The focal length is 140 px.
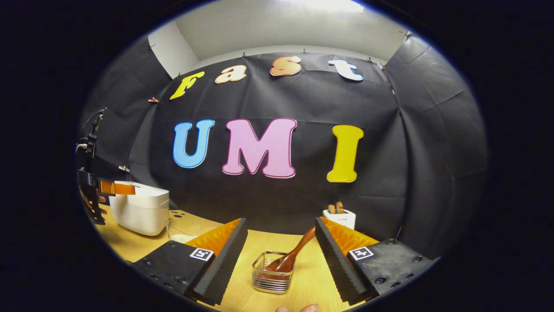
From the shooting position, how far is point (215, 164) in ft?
2.196

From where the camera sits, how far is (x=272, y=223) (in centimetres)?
64.4

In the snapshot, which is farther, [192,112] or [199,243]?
[192,112]

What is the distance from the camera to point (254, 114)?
684 mm

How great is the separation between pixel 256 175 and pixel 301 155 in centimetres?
24.1

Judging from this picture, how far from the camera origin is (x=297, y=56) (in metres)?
0.799

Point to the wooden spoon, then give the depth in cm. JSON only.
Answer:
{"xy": [294, 253], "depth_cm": 20.7}

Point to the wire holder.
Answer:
[272, 277]

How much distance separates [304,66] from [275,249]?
3.921 feet

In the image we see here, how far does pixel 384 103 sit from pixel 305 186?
0.758 m

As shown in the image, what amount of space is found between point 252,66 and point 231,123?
56.8 centimetres

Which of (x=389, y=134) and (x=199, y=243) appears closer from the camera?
(x=199, y=243)

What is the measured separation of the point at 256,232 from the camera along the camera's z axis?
615mm

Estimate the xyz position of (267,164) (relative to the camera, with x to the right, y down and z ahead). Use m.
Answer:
(-0.054, 0.028, 0.640)

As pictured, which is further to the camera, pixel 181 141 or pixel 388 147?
pixel 181 141

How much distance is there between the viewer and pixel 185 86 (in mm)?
771

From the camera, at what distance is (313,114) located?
2.144 ft

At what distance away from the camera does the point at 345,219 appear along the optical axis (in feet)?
1.420

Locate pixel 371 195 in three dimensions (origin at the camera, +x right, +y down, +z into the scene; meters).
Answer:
(0.458, 0.201, 0.555)
